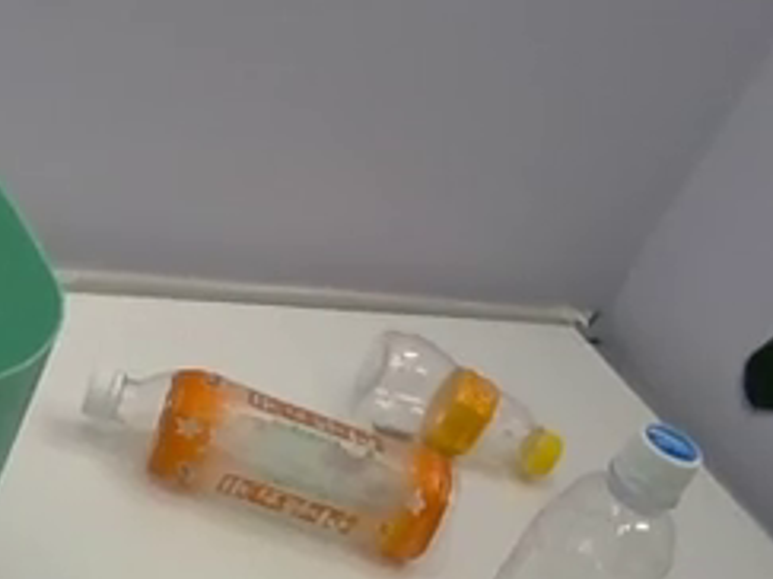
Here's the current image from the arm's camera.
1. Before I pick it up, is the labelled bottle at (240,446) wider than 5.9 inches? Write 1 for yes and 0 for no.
0
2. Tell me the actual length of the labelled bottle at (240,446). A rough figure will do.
8 inches.
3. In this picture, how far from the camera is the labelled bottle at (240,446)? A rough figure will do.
27 inches.
